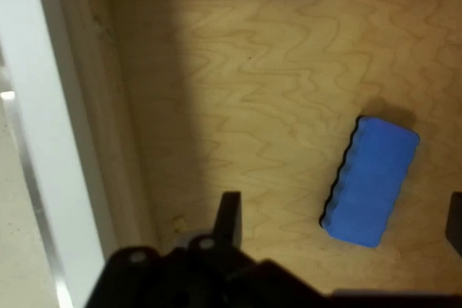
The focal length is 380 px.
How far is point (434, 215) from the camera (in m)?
0.37
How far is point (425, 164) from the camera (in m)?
0.36
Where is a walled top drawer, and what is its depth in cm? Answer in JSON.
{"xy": [269, 78], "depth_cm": 31.1}
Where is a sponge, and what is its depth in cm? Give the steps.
Pixel: (369, 183)
Opposite edges: (346, 242), (391, 122)
Apparent size = sqrt((391 - 346)^2 + (242 - 122)^2) = 128 px
Physical size: about 10.7 cm
Distance from the camera = focal length * physical size / apparent size = 380 * 10.7 / 128 = 31.8 cm
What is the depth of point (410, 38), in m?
0.33
